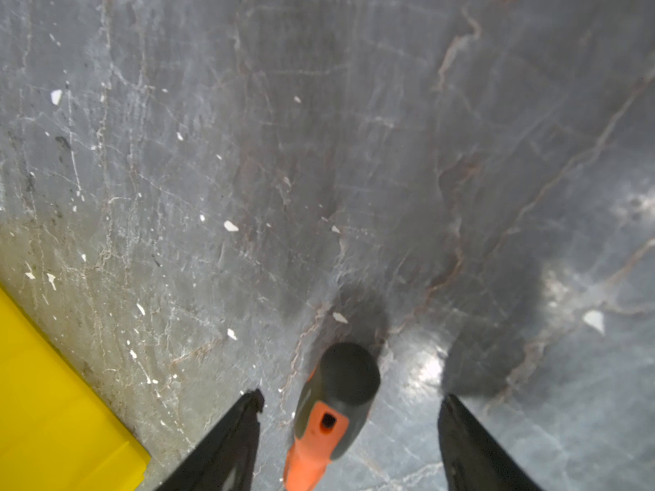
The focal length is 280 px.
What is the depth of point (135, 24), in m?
0.099
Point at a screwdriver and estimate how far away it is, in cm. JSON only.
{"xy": [326, 440], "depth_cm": 8.9}
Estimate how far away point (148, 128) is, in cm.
11.0
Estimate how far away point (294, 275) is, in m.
0.106
